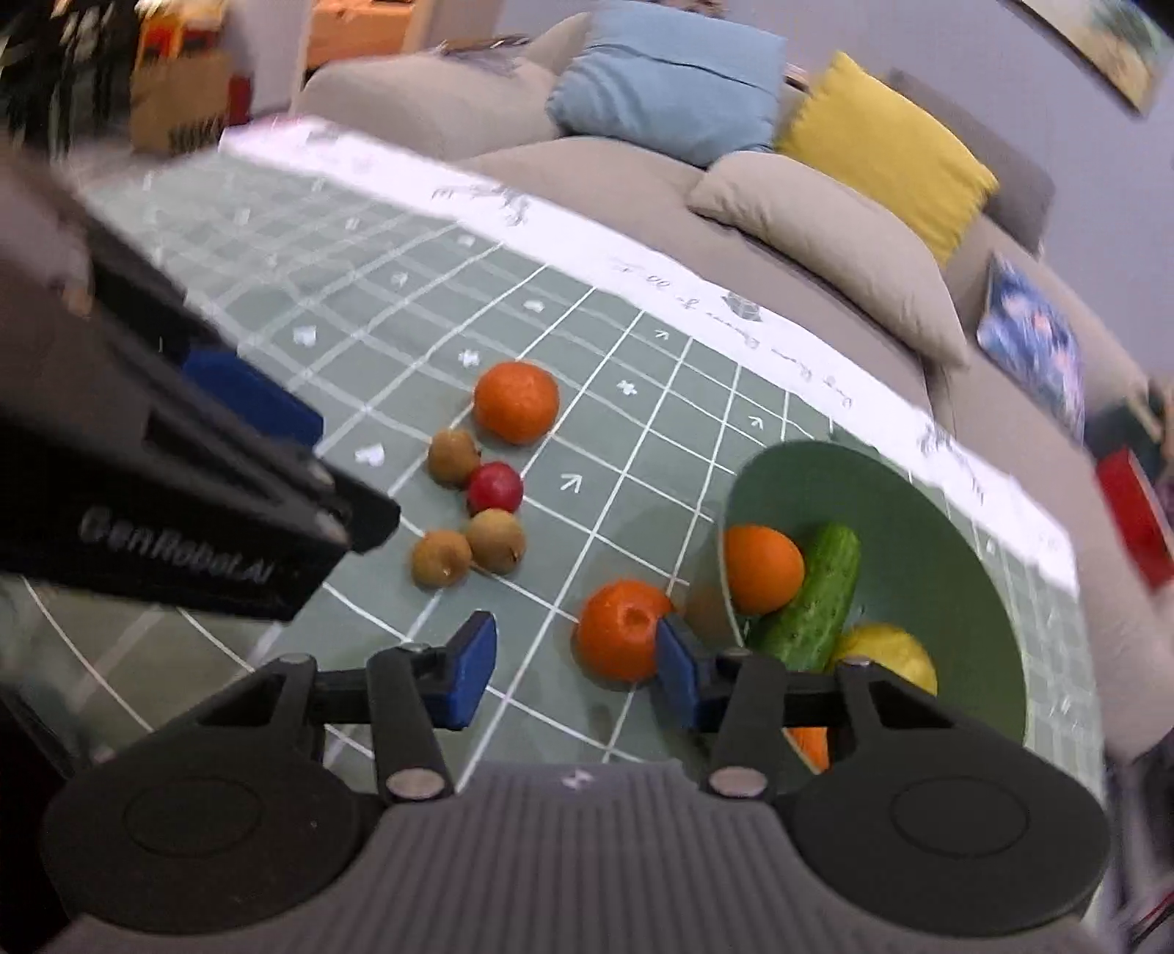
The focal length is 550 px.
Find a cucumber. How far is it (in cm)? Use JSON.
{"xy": [800, 634], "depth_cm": 21.9}
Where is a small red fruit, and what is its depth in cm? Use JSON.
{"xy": [495, 485], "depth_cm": 25.6}
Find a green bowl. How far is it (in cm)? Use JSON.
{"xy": [923, 581], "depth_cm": 27.4}
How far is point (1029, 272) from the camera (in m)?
0.896
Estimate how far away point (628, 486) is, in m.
0.314
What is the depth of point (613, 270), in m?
0.495
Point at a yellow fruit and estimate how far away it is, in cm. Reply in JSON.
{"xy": [886, 643], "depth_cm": 22.3}
